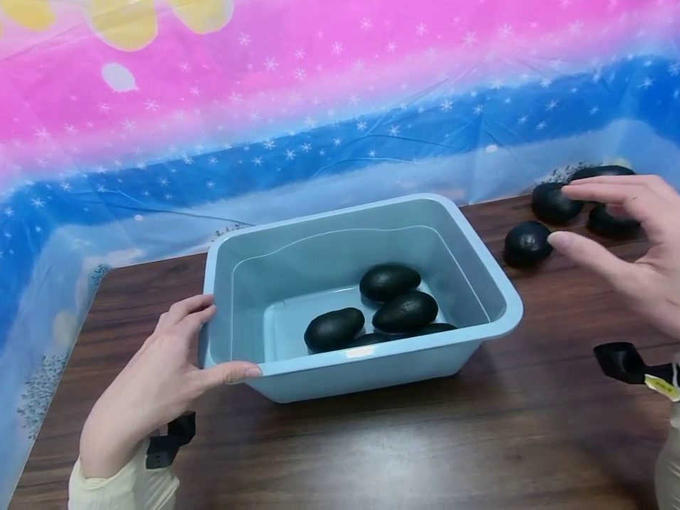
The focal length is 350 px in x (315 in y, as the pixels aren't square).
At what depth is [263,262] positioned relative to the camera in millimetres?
576

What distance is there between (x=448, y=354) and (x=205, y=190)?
0.47m

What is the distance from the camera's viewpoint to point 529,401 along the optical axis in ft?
1.50

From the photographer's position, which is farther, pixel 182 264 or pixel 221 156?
pixel 182 264

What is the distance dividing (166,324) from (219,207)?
0.36m

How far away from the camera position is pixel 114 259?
0.67m

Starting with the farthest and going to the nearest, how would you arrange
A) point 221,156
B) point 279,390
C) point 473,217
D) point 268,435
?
point 473,217
point 221,156
point 268,435
point 279,390

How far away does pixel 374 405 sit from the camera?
468mm

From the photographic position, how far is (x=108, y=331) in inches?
22.84

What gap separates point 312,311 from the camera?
0.57 metres

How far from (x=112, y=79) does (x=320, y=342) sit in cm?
47.4

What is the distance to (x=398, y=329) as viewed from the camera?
1.640ft

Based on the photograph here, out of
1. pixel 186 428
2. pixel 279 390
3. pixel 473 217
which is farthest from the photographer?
pixel 473 217

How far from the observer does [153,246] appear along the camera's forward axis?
664 mm

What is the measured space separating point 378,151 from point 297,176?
14.6 cm

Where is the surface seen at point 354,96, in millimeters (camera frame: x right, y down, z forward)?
(20, -263, 538)

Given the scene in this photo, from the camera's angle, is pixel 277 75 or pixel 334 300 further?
pixel 334 300

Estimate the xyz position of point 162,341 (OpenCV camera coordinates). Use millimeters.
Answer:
(-149, 81, 284)

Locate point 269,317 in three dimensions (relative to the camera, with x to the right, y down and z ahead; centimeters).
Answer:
(-11.5, 11.3, 56.3)

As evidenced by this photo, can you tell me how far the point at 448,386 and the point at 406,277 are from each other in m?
0.17

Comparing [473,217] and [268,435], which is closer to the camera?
[268,435]

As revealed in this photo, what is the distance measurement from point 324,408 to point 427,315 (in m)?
0.19

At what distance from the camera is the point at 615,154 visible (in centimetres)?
69.8
